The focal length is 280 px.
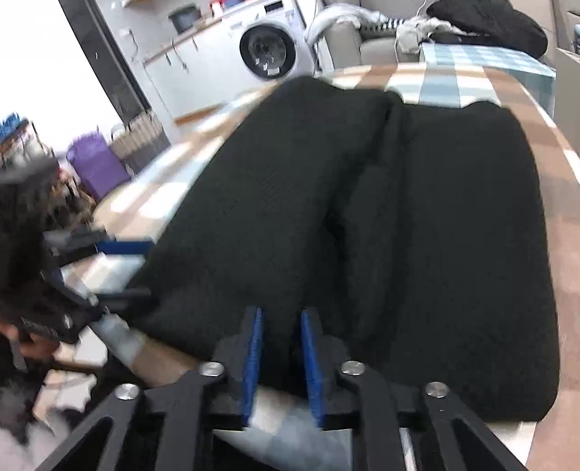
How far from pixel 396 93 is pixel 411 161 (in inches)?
5.08

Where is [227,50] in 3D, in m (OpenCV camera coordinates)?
(-0.497, -1.548, 1.890)

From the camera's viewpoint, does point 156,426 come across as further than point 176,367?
No

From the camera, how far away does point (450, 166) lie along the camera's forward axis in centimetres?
19.7

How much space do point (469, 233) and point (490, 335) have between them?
0.231ft

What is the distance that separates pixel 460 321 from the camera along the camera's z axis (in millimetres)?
126

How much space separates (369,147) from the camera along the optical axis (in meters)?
0.216

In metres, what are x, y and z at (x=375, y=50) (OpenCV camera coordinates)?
(0.535, -1.133, 1.356)

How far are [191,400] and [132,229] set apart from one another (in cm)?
34.0

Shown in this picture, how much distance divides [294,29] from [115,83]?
6.491 feet

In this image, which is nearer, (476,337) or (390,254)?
(476,337)

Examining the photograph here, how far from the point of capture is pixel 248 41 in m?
1.722

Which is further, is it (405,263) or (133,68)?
(133,68)

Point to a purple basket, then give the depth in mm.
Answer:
(95, 162), 1257 mm

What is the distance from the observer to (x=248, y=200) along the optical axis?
0.184 m

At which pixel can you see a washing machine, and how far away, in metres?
(267, 49), 1.790 metres

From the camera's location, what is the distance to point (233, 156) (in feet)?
0.702

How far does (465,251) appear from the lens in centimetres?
15.0

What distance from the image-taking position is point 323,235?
16.6 cm
